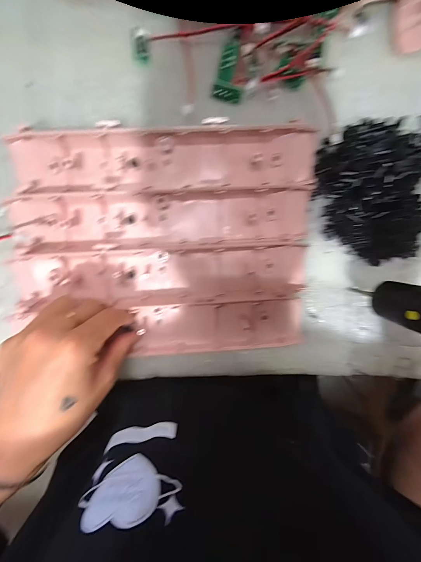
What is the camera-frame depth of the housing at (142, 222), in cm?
23.6
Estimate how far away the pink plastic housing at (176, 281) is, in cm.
24.0
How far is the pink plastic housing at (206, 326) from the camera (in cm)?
24.7
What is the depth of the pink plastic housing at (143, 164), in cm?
23.3
